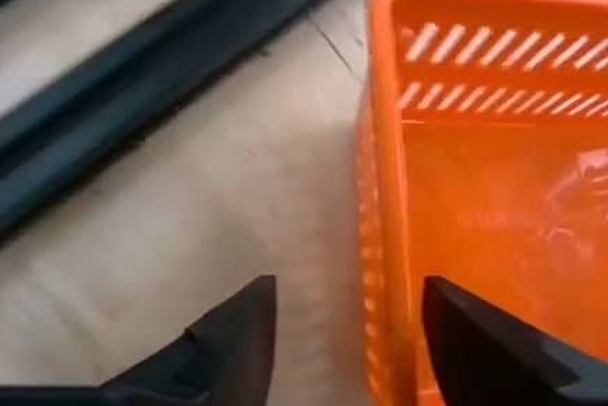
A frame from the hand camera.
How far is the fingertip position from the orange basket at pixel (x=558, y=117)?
10.0 cm.
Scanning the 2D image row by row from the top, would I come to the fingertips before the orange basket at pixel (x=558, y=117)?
No.
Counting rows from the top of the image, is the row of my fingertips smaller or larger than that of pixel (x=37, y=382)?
Smaller.
